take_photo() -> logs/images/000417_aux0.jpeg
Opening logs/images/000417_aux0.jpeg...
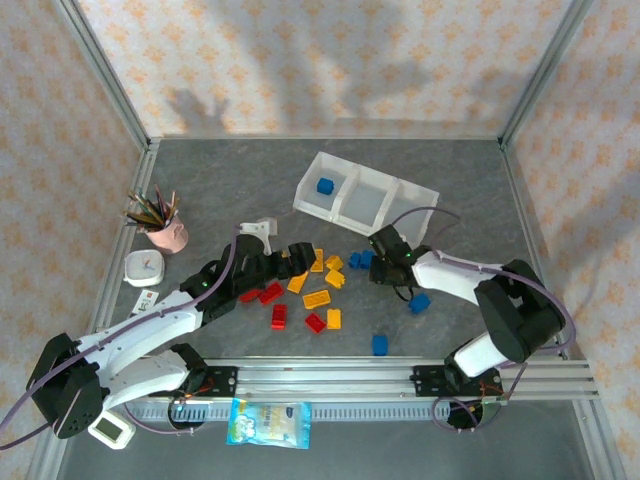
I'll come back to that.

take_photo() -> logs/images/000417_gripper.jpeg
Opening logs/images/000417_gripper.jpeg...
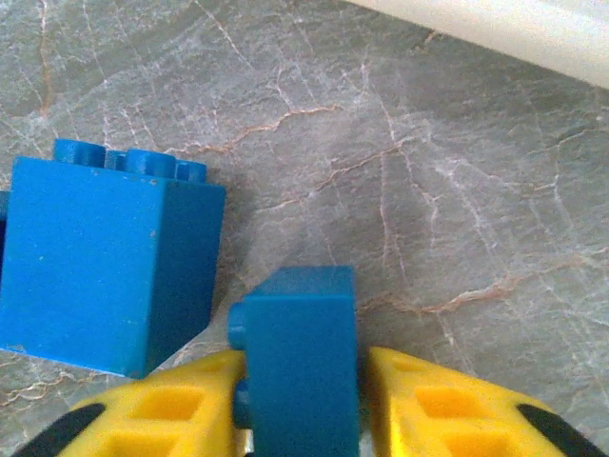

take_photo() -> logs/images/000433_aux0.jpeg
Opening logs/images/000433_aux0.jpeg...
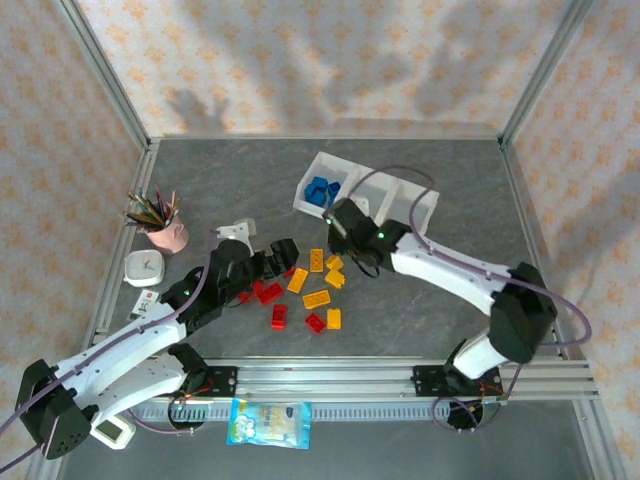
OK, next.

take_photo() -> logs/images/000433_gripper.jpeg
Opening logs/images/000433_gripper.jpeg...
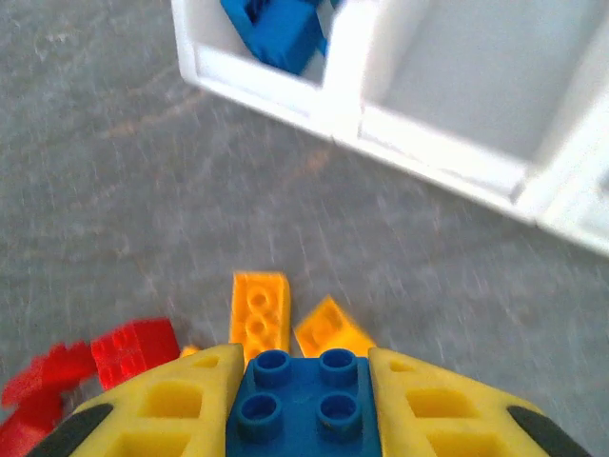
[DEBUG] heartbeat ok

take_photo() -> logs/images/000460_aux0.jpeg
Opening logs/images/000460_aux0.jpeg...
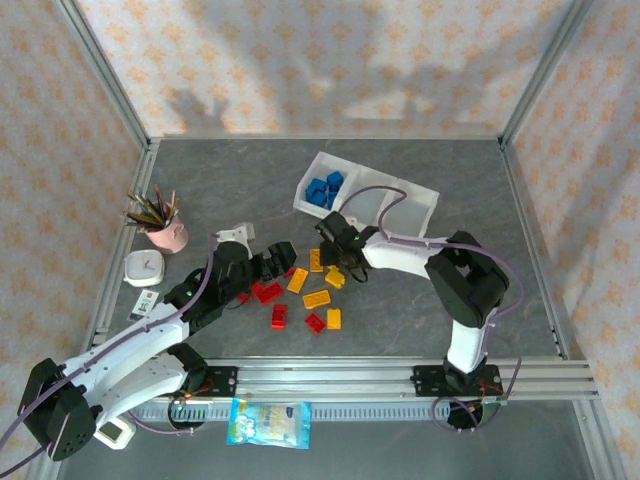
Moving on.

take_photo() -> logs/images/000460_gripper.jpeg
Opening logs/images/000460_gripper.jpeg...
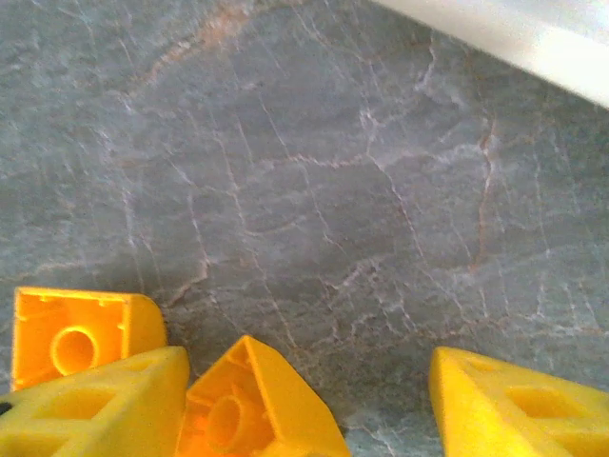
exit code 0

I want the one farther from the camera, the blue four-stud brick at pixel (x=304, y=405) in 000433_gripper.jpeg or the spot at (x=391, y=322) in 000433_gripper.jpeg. The spot at (x=391, y=322) in 000433_gripper.jpeg.
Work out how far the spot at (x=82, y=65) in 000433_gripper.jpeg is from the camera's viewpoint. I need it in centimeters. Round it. Approx. 32 centimeters.
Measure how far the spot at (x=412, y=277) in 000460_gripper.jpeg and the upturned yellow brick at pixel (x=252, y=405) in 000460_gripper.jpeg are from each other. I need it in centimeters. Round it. Approx. 5 centimeters.
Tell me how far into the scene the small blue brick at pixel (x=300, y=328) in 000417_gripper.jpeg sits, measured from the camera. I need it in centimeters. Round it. Approx. 7 centimeters.
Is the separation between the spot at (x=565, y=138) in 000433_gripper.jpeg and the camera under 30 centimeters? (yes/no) Yes.
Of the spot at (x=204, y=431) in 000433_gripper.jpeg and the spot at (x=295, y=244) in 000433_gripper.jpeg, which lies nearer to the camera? The spot at (x=204, y=431) in 000433_gripper.jpeg.
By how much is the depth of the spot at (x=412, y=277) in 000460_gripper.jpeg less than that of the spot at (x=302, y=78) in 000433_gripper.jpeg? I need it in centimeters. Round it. 16 centimeters.
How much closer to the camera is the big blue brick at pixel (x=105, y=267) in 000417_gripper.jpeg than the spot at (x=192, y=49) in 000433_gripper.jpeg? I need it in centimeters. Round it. 17 centimeters.
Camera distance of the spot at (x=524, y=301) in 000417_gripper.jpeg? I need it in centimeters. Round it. Approx. 9 centimeters.
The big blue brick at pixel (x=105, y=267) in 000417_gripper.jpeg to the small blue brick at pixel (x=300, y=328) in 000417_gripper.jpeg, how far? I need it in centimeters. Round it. Approx. 4 centimeters.
